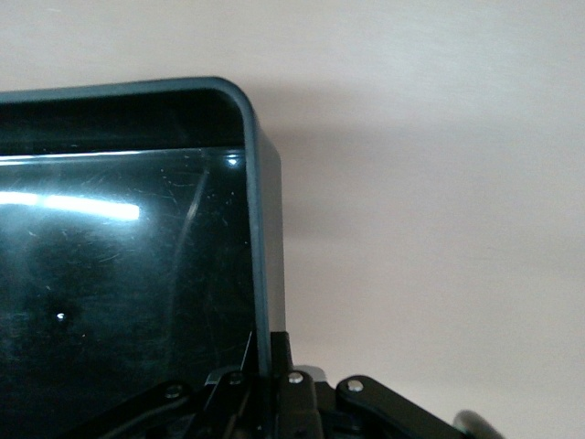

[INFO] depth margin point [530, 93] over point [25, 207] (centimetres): 4.2
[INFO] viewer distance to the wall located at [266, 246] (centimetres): 12.7
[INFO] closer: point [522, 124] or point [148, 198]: point [148, 198]
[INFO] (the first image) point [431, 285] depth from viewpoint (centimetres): 34.1
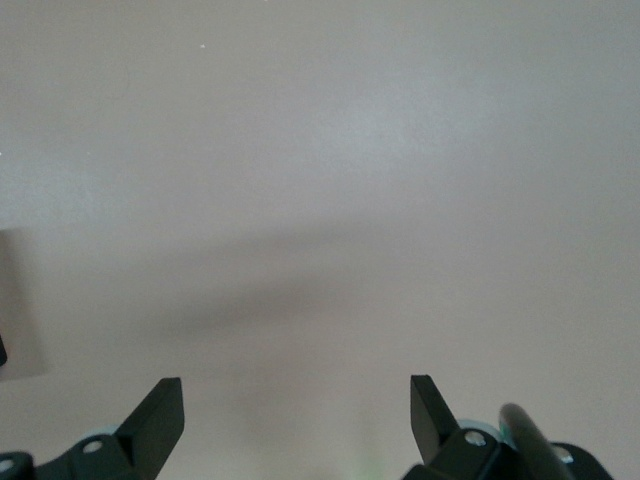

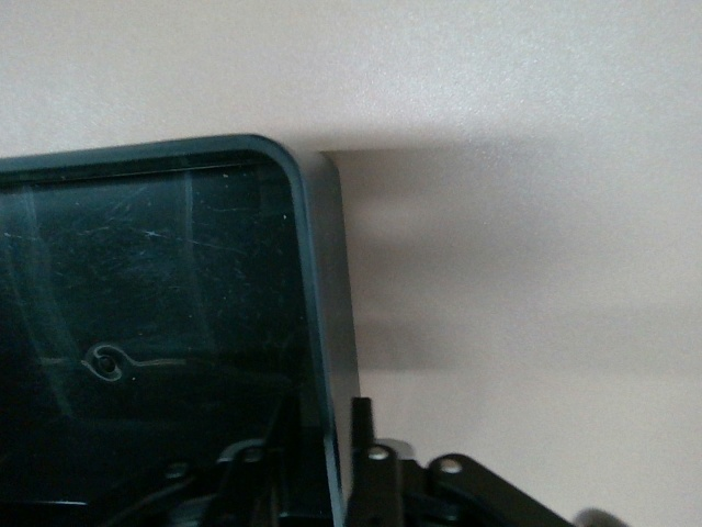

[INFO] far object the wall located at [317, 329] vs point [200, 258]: point [200, 258]
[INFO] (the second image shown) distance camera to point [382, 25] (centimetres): 55.2
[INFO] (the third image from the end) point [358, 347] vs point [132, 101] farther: point [358, 347]
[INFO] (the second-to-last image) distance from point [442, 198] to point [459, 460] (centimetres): 53.2
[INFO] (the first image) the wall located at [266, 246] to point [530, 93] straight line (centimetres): 26.2
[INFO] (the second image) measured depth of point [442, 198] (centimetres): 59.2
